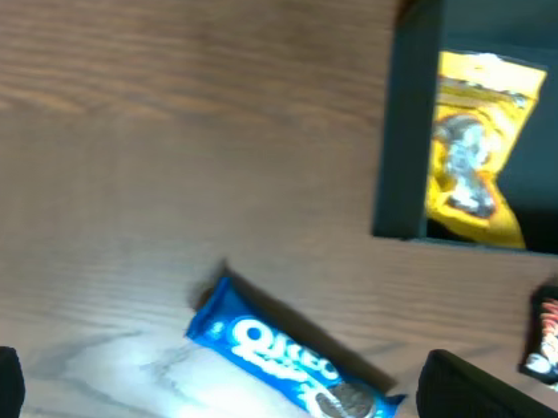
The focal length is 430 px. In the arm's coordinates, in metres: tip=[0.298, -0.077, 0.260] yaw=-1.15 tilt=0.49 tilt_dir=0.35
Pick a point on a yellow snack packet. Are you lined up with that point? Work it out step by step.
Yellow snack packet: pixel (489, 86)
Going straight down, the gripper lands at: (202, 268)
Offset right in the image ≈ 0.232 m
Offset up in the image ≈ 0.153 m
Image right, in the arm's axes = (cos(yaw), sin(yaw)) = (cos(-1.15), sin(-1.15)) = (0.408, -0.913)
Image up, in the arm's axes = (-sin(yaw), cos(yaw)) = (0.913, 0.408)
Move = offset right × image right + offset up × image up = 0.232 × (0.408, -0.913) + 0.153 × (0.913, 0.408) = (0.234, -0.149) m
New position = tip + move = (0.298, -0.077) + (0.234, -0.149) = (0.532, -0.226) m
Distance to move = √(0.234² + (-0.149)²) = 0.277 m
Lined up (within 0.02 m)? 0.277 ≥ 0.02, so no
